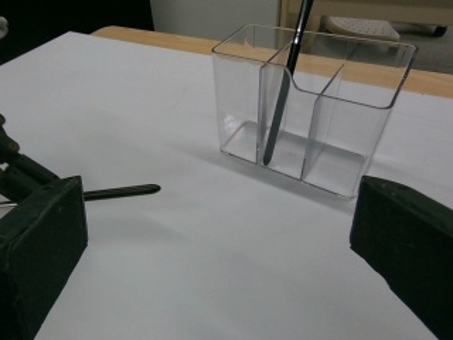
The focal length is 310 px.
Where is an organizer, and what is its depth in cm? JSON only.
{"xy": [346, 81], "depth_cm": 24.1}
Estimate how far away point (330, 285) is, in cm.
19.7
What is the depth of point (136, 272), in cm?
22.0
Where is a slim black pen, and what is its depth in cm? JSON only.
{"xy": [297, 27], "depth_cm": 23.4}
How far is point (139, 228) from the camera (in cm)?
24.7
